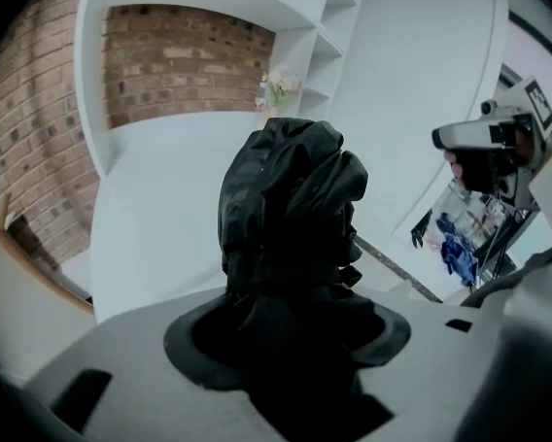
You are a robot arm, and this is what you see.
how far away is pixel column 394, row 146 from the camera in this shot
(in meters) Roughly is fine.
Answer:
0.73m or so.
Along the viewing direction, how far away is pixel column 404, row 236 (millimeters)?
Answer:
Depth: 918mm.
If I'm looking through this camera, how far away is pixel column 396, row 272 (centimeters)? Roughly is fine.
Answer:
Approximately 104cm.
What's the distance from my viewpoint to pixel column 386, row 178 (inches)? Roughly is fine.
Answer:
About 34in from the camera.
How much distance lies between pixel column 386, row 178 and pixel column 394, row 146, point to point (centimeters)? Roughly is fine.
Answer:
About 23cm apart.
